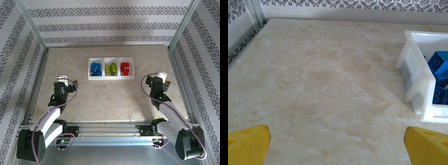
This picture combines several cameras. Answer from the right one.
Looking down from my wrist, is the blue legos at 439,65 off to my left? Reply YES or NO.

NO

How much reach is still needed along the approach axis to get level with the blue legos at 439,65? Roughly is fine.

approximately 18 cm

